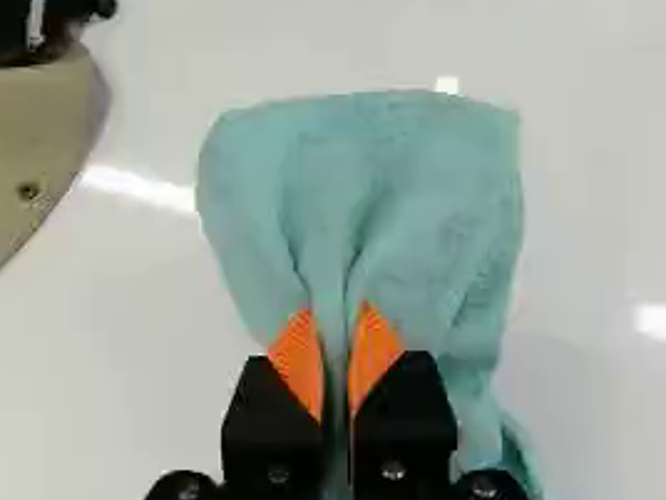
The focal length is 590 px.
### What is the distance between the camera and the surface at 21,389 in inches?
The distance between the lens and the surface at 21,389 is 11.9 inches.

### What is the distance between the camera and the surface at 185,339 in inches?
The distance between the lens and the surface at 185,339 is 12.3 inches.

### What is the distance between the camera and the surface at 165,83 in inches?
The distance between the lens and the surface at 165,83 is 15.2 inches.

